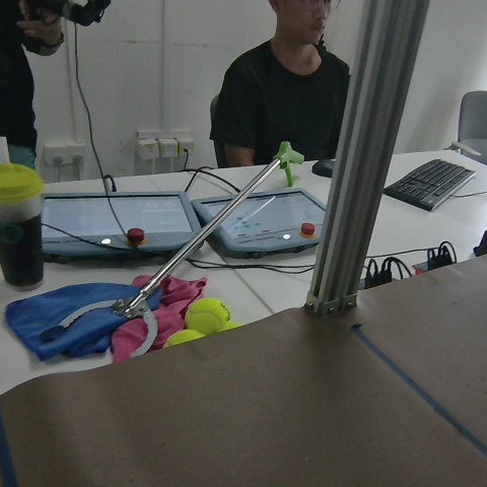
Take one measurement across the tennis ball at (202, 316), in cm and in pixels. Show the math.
True size ≈ 6.7 cm
Endpoints: (185, 316), (229, 316)
Size in the image = 229 - 185 = 44 px
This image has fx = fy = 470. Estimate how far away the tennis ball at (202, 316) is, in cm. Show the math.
Depth = focal length · true size / size in the image = 470 · 6.7 / 44 = 71.6 cm
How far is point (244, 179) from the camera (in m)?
1.293
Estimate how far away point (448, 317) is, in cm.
68.5
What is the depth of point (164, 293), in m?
0.788
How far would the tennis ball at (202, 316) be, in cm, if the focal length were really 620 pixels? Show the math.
Depth = focal length · true size / size in the image = 620 · 6.7 / 44 = 94.4 cm
